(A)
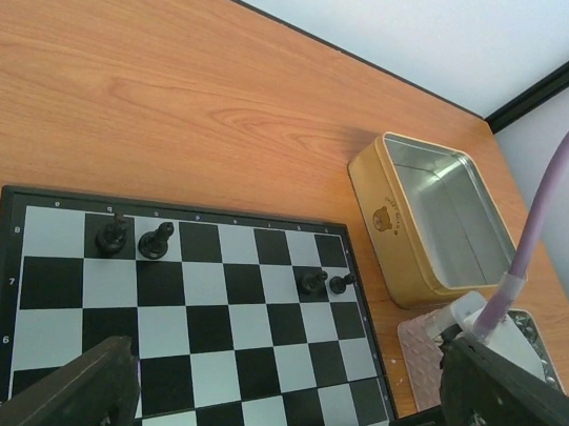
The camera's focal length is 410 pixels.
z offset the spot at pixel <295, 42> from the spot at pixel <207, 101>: 14.1 centimetres
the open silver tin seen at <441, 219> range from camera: 53.7 centimetres
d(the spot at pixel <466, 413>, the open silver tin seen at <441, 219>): 48.8 centimetres
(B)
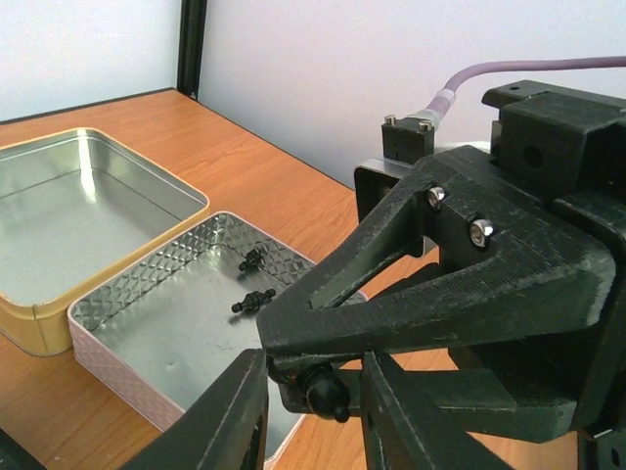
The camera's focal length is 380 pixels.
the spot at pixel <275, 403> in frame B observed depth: 29.0 centimetres
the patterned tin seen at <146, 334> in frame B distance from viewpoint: 30.6 centimetres
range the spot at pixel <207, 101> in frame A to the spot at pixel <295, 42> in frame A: 20.3 centimetres
